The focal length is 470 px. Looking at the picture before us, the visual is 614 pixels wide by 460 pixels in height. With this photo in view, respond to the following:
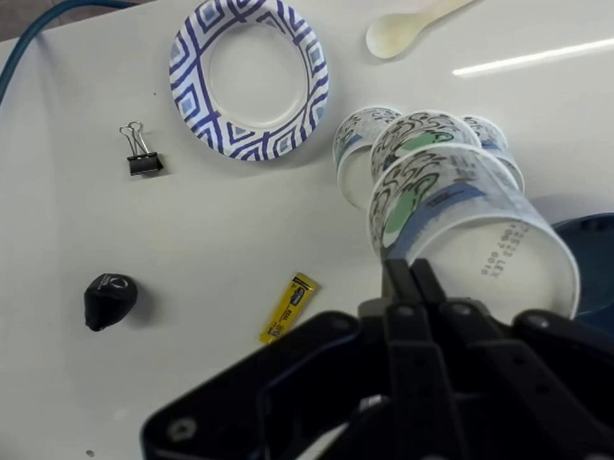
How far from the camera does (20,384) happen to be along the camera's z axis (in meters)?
0.691

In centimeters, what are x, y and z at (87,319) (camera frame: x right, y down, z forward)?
(-25.6, 10.4, 55.8)

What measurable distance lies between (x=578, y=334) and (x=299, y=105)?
398mm

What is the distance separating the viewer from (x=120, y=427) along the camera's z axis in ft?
2.286

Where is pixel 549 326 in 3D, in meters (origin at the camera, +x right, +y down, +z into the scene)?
(0.061, 0.024, 0.115)

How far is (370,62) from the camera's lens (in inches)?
17.91

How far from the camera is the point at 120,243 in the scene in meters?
0.572

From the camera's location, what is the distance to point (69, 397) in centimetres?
68.7

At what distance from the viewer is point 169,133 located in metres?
0.510

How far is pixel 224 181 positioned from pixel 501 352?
1.483 ft

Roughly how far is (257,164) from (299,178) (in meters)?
0.047

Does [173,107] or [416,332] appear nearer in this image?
[416,332]

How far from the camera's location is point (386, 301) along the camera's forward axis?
0.146 metres

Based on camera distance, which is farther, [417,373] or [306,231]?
[306,231]

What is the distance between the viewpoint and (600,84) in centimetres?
43.2

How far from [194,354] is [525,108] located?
49.1cm

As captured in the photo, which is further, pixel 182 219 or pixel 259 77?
pixel 182 219
